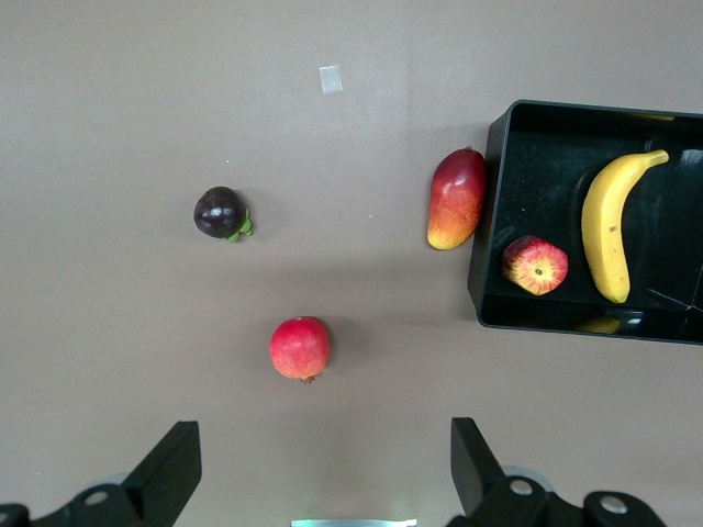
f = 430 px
Q: If the red apple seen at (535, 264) slid straight toward the gripper, which way would it move across this image, right or left?
A: left
Q: In the camera's image, would moving the red apple straight to the left head it toward the dark purple fruit seen at (221, 214)?
A: yes
Q: To approach the dark purple fruit seen at (221, 214) from its side facing toward the gripper, should you come in from the left or right, in the camera's view?
A: right
